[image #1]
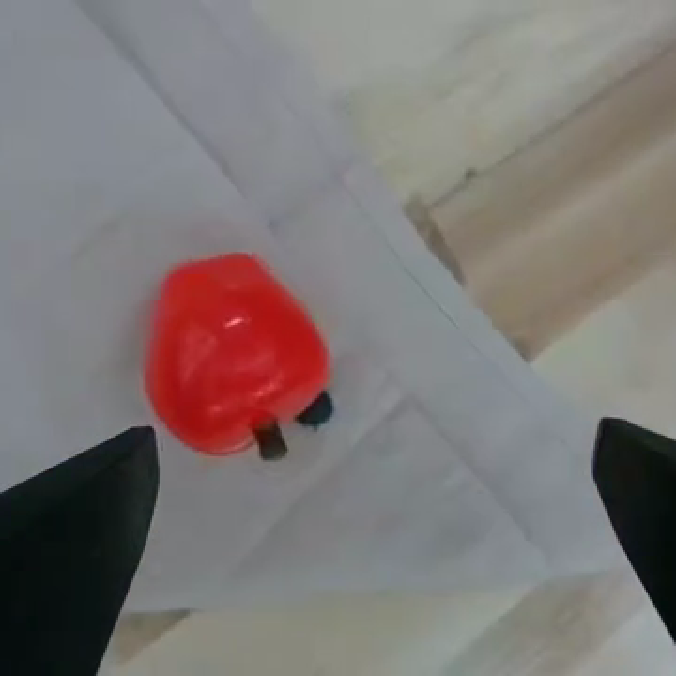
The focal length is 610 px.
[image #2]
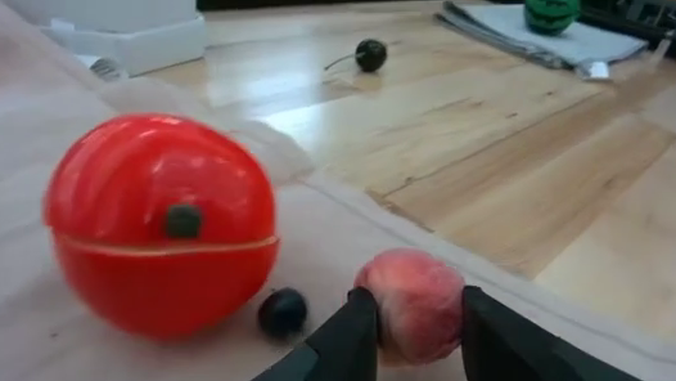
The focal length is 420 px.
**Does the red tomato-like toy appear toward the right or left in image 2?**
Left

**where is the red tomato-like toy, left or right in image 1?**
Left

